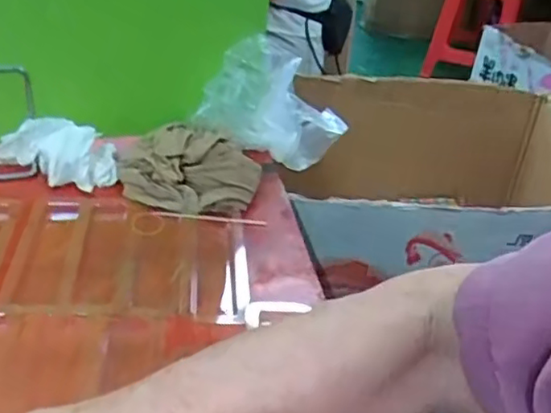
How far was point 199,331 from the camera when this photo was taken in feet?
1.353

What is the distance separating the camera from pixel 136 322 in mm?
412

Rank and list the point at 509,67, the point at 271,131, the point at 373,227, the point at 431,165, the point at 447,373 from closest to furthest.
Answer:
the point at 447,373, the point at 271,131, the point at 373,227, the point at 431,165, the point at 509,67

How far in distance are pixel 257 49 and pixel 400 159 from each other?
677 mm

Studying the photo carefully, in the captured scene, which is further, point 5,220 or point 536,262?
point 5,220

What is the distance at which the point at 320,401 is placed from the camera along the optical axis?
0.278m

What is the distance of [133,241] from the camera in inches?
19.40

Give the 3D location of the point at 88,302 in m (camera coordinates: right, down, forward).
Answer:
(-0.128, 0.066, 0.427)

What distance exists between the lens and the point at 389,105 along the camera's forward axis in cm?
103.6

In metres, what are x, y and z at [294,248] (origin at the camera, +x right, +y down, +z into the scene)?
(0.015, 0.034, 0.499)

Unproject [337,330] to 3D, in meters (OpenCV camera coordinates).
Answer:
(0.028, 0.057, 0.287)

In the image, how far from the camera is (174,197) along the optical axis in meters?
0.526

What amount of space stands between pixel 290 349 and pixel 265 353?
0.040 ft

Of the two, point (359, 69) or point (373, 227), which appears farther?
point (359, 69)

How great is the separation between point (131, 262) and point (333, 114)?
27.7 centimetres

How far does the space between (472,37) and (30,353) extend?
2.316m

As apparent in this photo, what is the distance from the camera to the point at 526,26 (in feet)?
7.920

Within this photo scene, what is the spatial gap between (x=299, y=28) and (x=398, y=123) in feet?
0.834

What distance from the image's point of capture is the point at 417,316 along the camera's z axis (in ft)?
0.962

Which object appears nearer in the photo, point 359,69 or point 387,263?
point 387,263

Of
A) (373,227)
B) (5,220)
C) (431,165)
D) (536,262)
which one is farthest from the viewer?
(431,165)

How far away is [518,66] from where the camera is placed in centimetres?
208.1

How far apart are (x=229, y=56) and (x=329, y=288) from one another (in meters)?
0.318
